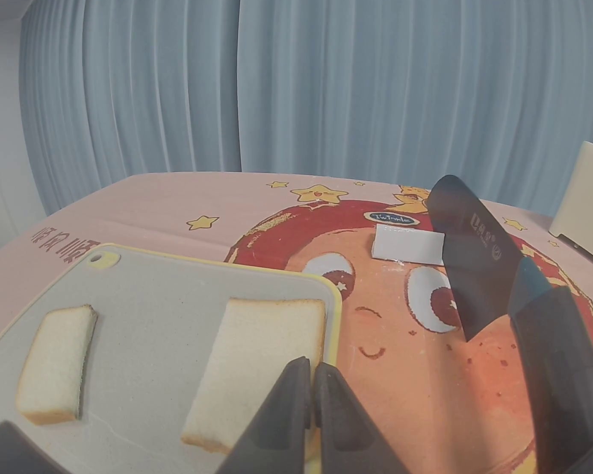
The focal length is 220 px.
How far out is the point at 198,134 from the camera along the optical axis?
94.3 cm

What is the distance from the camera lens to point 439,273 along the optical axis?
156 millimetres

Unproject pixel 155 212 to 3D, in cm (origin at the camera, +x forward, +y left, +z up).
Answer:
(28.2, 19.6, 3.6)

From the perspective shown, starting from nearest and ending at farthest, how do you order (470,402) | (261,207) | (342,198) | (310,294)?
(470,402) → (310,294) → (261,207) → (342,198)

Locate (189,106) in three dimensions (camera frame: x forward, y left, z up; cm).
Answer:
(87.5, 48.8, 59.2)

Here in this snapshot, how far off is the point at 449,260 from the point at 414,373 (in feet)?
0.314

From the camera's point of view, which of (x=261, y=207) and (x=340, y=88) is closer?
(x=261, y=207)

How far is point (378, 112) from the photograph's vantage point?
717 mm

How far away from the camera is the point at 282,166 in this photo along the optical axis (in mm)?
924

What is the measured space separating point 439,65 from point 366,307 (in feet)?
2.954

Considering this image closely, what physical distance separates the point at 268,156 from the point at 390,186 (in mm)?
675

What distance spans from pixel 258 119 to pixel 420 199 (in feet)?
2.483

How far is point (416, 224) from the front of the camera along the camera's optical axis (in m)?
0.234

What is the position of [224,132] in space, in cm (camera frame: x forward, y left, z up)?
(89.1, 31.1, 44.9)

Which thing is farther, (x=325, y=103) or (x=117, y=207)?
(x=325, y=103)

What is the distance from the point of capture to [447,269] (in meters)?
0.147

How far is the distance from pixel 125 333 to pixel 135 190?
0.388 meters

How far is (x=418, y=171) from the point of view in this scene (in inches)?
30.12

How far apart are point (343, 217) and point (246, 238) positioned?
0.111 meters

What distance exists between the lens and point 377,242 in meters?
0.175

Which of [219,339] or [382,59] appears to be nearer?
[219,339]

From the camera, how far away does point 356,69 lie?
26.10 inches

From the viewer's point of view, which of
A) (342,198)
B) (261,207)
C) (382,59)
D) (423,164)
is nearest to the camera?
(261,207)
